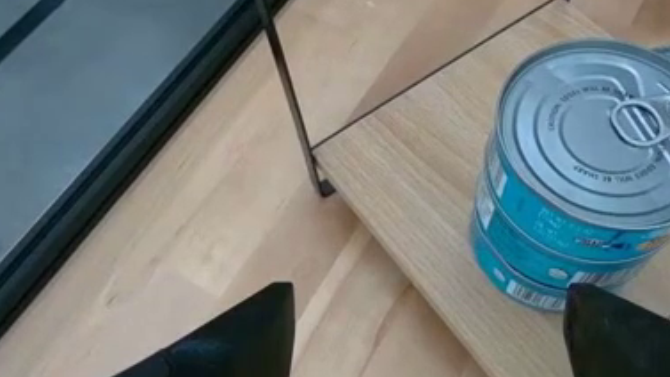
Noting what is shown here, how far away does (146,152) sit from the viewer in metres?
0.397

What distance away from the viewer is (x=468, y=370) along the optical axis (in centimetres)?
30.5

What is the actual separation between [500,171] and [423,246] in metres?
0.084

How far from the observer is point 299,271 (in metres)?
0.347

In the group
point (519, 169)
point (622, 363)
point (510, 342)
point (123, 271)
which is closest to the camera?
point (622, 363)

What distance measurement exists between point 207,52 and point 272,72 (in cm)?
4.8

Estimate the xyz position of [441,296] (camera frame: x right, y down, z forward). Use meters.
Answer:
(0.054, 0.054, 0.285)

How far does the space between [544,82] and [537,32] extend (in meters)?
0.152

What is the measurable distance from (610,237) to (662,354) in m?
0.141

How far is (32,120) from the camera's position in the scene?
1664 millimetres

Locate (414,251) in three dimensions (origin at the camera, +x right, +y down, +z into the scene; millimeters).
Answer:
(42, 33, 296)

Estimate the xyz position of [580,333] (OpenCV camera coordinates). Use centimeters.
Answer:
(4.3, 2.5, 9.6)

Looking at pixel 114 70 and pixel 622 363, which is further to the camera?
pixel 114 70

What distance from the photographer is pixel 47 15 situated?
73.60 inches

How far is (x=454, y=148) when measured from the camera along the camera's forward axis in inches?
12.72

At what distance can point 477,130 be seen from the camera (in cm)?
32.7

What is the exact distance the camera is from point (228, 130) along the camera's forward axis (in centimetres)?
40.4

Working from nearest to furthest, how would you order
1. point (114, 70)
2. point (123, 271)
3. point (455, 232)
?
point (455, 232) → point (123, 271) → point (114, 70)

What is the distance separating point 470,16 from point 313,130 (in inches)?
5.93

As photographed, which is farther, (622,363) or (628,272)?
(628,272)

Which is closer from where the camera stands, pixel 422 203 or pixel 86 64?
pixel 422 203

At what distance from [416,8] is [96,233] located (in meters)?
0.278

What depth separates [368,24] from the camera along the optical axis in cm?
43.9
